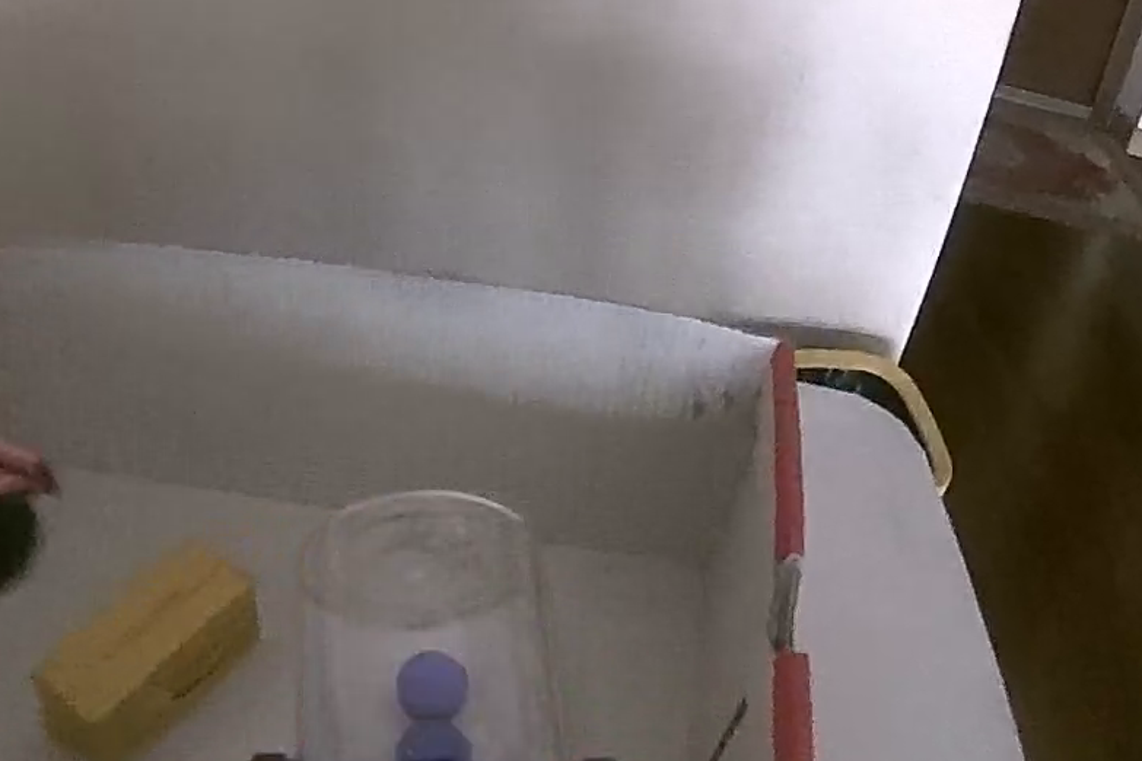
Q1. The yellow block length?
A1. 83mm.

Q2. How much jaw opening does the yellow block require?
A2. Best guess: 42mm.

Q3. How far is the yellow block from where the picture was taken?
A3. Maybe 318mm.

